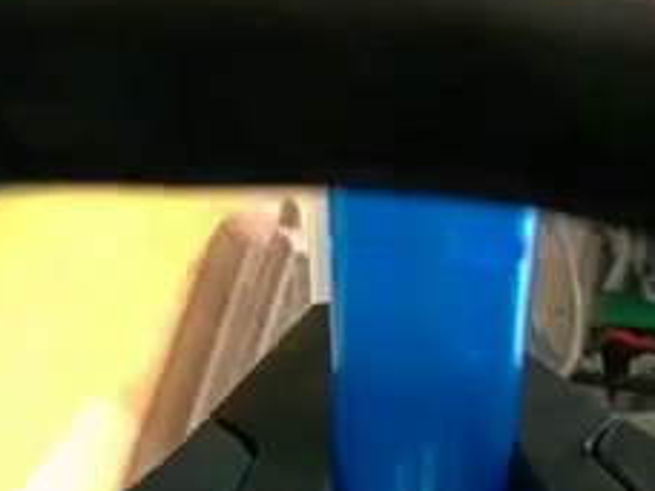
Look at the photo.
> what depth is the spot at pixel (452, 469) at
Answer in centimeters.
7.0 centimeters.
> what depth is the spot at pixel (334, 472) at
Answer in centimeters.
7.1 centimeters.
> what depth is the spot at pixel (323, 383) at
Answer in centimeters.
8.3 centimeters.
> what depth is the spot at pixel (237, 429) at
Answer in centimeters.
7.3 centimeters.
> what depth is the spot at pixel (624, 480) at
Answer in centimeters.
6.6 centimeters.
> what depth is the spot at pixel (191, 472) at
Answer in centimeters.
6.7 centimeters.
